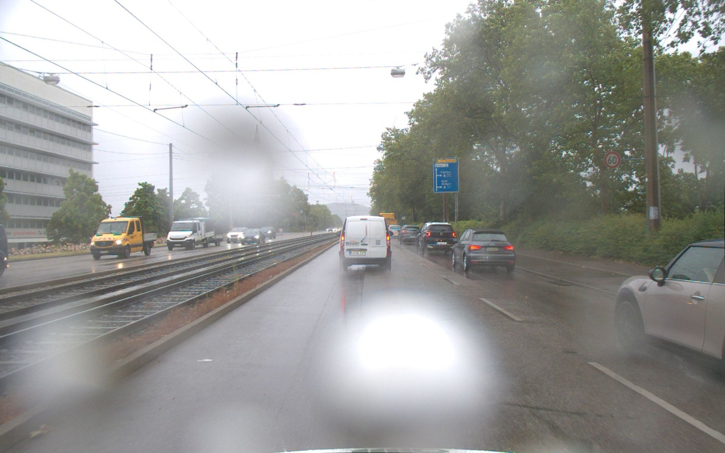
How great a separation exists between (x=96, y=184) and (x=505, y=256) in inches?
1918

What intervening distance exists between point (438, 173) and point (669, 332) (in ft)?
187

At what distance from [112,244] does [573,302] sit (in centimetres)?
2943

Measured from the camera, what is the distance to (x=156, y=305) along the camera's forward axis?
14.1 m

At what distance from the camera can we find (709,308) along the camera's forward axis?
6132 mm

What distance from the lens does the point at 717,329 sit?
5980mm

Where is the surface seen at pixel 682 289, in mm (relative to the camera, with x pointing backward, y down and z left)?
(-6771, 708, -3482)

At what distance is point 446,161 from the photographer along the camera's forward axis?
63316mm

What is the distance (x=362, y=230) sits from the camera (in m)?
19.4

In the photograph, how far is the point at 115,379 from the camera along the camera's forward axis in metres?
5.86

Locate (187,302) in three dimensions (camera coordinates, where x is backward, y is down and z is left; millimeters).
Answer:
(-14432, 1787, 4293)

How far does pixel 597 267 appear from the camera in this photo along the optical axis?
816 inches

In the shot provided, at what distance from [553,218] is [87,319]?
28.7 m

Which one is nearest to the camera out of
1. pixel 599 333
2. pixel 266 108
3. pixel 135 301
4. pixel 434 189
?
pixel 599 333

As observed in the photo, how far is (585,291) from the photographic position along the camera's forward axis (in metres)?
14.3

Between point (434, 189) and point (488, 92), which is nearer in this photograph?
point (488, 92)

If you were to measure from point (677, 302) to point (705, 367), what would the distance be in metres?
0.72

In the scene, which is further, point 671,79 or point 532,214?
point 532,214

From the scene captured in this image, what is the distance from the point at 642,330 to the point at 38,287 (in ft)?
54.4

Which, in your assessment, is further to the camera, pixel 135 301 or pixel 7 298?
pixel 7 298

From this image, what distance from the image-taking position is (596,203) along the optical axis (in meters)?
36.0

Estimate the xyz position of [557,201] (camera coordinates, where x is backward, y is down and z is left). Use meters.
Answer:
(-35.92, -1.18, -11.12)

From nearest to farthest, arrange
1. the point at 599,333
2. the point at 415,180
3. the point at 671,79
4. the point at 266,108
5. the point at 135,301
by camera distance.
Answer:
the point at 599,333 < the point at 135,301 < the point at 266,108 < the point at 671,79 < the point at 415,180
